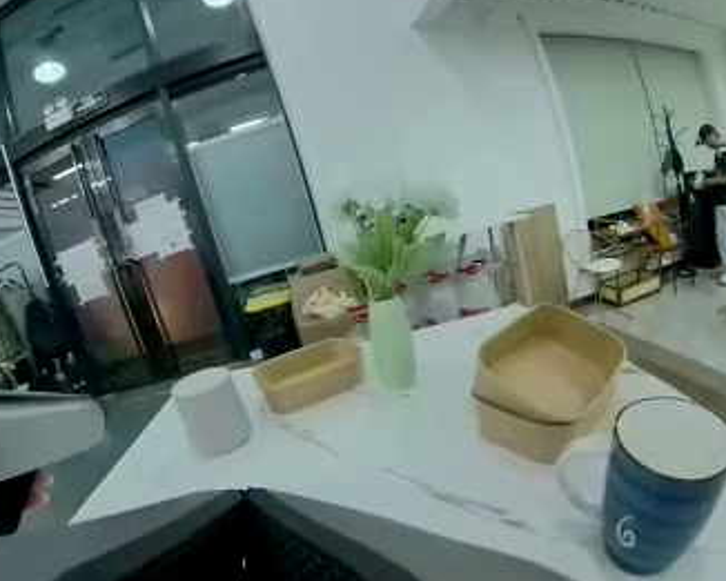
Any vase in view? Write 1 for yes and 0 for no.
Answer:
1
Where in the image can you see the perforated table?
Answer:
I don't see any perforated table in this image.
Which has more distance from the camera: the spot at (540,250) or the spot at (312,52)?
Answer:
The spot at (540,250)
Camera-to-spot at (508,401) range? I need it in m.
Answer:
0.30 m
